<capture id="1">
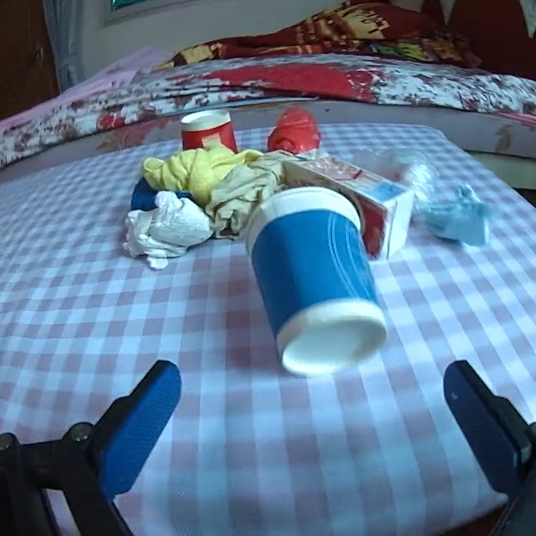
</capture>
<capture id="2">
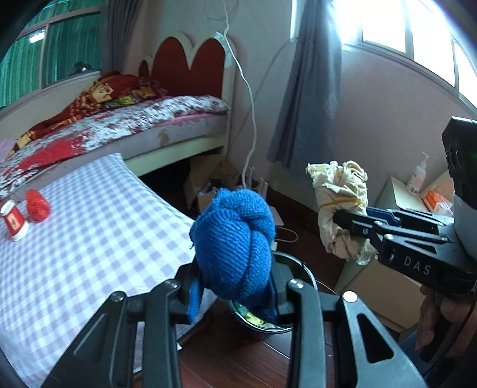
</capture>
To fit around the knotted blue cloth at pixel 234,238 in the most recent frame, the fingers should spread 38 mm.
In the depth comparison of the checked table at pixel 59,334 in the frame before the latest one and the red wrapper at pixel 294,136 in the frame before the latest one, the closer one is the checked table.
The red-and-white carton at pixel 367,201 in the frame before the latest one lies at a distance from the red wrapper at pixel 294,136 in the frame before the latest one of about 145 mm.
